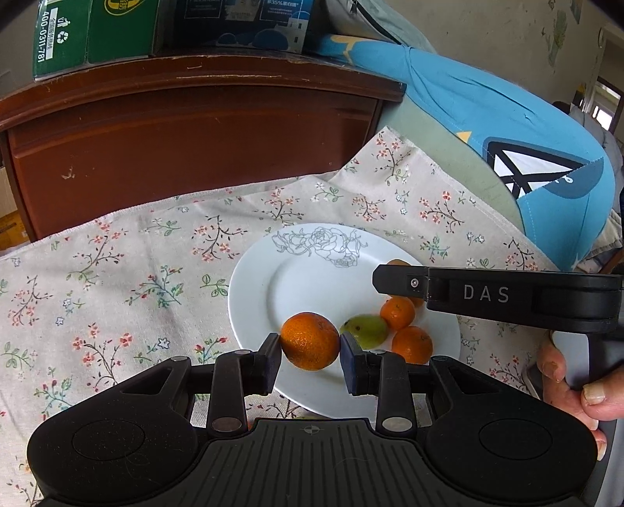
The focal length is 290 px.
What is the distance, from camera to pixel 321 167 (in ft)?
1.22

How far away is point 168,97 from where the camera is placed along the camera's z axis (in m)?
0.20

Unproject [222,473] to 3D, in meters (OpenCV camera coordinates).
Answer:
(-0.017, 0.038, 0.043)

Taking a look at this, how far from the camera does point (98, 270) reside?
0.688 ft

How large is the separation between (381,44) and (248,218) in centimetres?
33.7

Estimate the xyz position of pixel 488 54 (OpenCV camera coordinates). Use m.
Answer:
(0.701, -0.858, 0.760)

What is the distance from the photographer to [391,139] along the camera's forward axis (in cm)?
31.6

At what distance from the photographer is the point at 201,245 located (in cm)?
25.9

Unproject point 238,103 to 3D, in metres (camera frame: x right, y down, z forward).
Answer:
(-0.074, -0.164, 0.248)

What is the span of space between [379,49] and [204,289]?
40.4 centimetres

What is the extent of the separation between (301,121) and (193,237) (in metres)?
0.18

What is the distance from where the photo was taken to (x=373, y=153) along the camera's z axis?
341 millimetres

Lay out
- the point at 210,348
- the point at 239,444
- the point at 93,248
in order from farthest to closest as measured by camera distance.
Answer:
the point at 93,248 → the point at 210,348 → the point at 239,444

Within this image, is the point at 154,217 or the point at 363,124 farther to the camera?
the point at 363,124

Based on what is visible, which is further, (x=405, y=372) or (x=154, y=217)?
(x=154, y=217)

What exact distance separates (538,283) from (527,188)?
0.770 ft

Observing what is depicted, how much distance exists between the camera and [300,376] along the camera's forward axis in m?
0.18

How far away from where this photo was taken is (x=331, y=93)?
292 millimetres

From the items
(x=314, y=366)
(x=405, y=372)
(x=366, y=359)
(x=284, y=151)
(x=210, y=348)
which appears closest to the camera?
(x=405, y=372)

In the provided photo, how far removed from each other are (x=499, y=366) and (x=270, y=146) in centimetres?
33.9

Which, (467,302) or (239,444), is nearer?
(239,444)

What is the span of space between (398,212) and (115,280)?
33.6 cm

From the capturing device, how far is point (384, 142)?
1.060 feet
